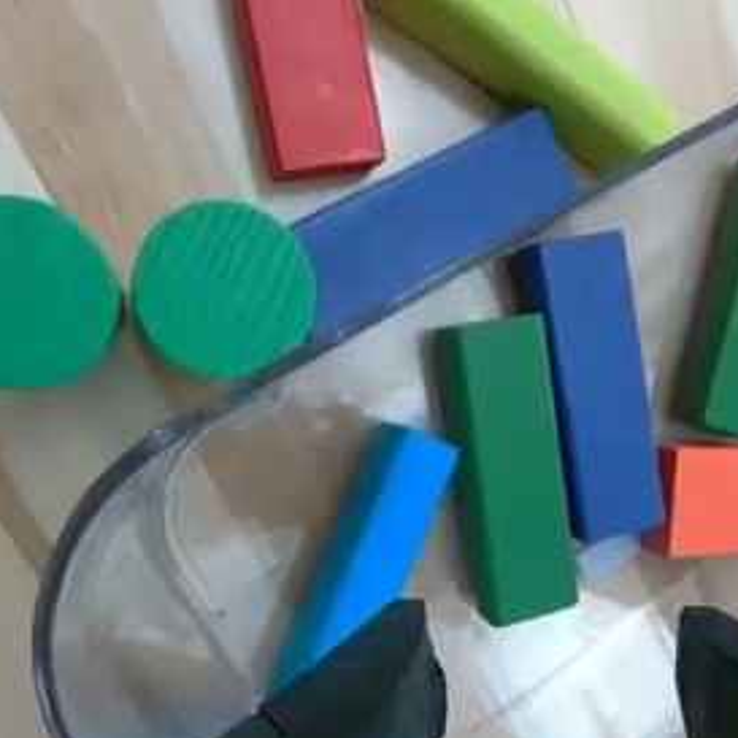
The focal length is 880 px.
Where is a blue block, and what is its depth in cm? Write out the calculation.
Location: (566, 271)
Opposite edges: (564, 238), (614, 537)
Size in pixels = √((614 − 564)² + (537 − 238)²) = 303 px
Physical size ≈ 7.4 cm
Depth = focal length × physical size ÷ size in pixels = 880 × 7.4 ÷ 303 = 21.5 cm
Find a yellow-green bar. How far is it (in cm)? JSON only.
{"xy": [590, 87], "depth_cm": 20.0}
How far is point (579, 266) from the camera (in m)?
0.208
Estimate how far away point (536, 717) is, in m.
0.246
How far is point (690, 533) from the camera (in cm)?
23.3
